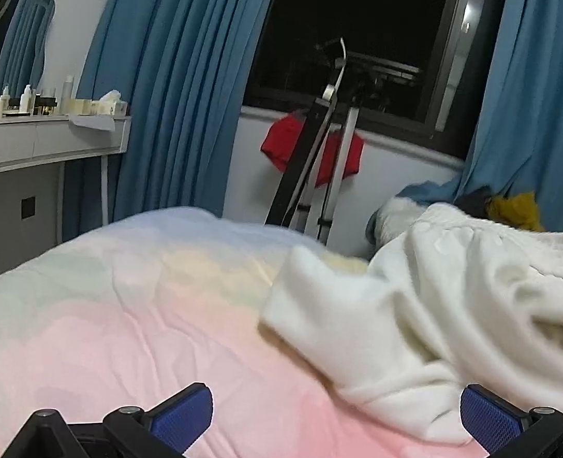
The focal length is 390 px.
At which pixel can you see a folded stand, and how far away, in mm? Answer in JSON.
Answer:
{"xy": [313, 152], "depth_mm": 912}

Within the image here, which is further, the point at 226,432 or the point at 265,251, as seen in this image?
the point at 265,251

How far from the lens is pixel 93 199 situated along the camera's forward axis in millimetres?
1750

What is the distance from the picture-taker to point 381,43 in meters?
1.606

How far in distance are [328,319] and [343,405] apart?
7.3 cm

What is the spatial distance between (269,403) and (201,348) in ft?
0.247

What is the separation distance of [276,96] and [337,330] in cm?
154.4

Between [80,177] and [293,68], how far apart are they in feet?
3.755

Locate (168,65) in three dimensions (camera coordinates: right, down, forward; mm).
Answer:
(-529, -761, 1617)

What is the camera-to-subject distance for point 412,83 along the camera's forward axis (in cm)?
162.0

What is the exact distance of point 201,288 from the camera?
1.270 feet

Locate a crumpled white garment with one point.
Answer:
(463, 307)

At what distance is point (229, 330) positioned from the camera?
0.335 metres

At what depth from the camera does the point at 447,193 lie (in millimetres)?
1347

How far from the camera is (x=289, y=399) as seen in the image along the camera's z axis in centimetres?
27.4

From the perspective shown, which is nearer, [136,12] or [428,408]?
[428,408]

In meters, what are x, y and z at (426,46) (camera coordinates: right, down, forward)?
(0.626, -0.870, 1.564)

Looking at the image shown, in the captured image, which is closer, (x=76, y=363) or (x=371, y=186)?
(x=76, y=363)

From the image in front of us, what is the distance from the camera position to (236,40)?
1526mm
